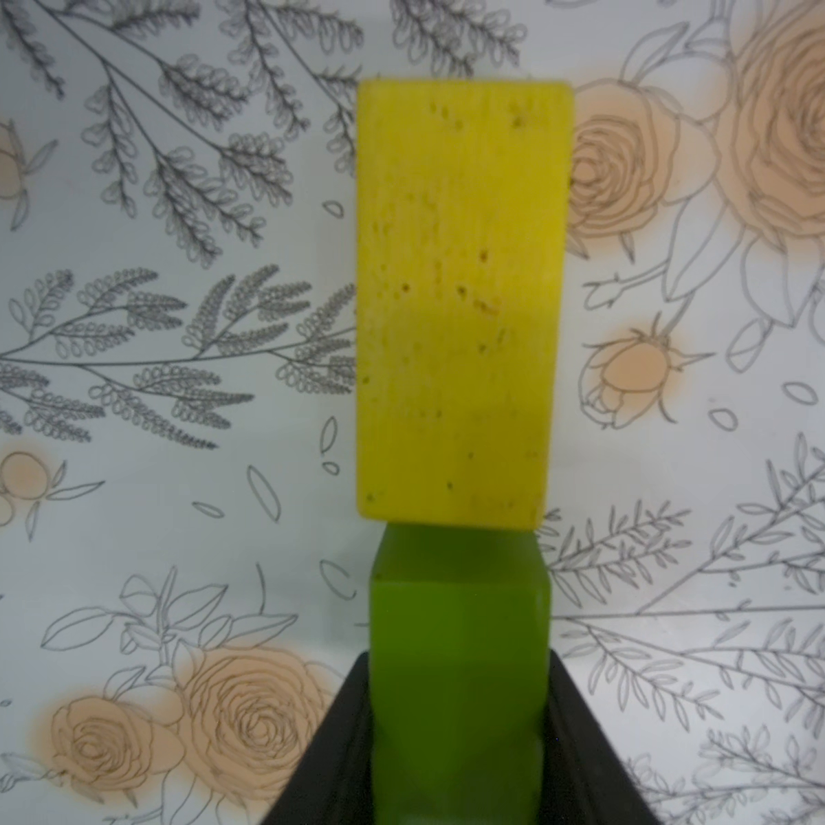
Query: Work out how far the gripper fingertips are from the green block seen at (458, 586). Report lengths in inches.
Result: About 1.2 in.
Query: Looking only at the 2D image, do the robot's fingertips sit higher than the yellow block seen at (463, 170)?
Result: No.
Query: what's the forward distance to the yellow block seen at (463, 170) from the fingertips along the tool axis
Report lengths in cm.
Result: About 0.8 cm.
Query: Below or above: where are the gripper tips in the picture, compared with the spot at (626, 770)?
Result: Above.
